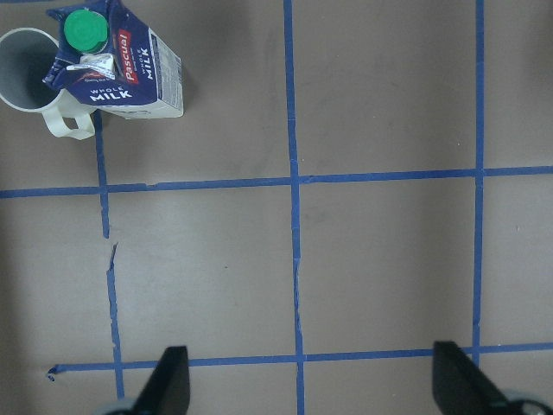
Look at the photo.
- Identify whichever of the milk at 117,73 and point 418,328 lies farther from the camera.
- Point 418,328
